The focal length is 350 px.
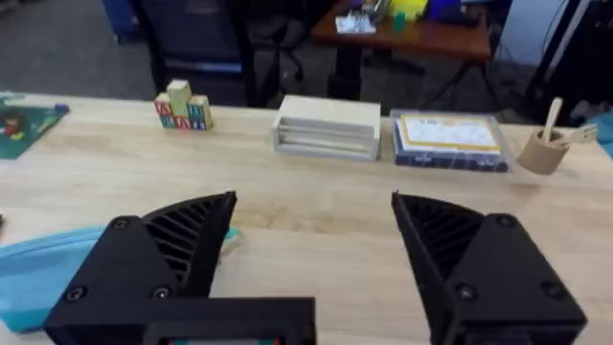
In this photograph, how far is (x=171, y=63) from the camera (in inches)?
61.59

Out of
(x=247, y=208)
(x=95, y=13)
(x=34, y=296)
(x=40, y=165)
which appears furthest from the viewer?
(x=95, y=13)

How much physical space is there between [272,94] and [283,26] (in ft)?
1.741

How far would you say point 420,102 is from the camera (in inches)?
92.13

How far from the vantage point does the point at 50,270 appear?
36.2cm

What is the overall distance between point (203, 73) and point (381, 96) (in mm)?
1271

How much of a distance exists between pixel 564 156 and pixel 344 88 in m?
1.054

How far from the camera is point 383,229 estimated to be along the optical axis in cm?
50.2

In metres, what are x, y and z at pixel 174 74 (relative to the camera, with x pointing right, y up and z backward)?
(-0.613, 0.421, -1.581)

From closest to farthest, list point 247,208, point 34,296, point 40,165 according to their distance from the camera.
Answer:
point 34,296 → point 247,208 → point 40,165

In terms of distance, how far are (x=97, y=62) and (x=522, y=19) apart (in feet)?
11.050

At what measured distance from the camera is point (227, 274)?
0.444 meters

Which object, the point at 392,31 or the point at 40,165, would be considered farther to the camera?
the point at 392,31

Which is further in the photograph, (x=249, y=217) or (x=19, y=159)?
(x=19, y=159)

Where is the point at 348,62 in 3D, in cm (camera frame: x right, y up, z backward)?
(16.1, 44.9, -150.1)

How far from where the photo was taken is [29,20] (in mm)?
3539

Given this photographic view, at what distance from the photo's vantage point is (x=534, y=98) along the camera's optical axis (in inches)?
94.17

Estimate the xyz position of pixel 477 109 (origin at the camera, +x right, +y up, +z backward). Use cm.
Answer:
(109.0, 37.8, -229.0)

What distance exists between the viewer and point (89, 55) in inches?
116.77

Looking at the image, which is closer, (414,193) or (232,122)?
(414,193)

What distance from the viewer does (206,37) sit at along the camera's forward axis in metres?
1.413

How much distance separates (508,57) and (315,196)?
2.971 metres

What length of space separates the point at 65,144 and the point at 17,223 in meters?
0.188
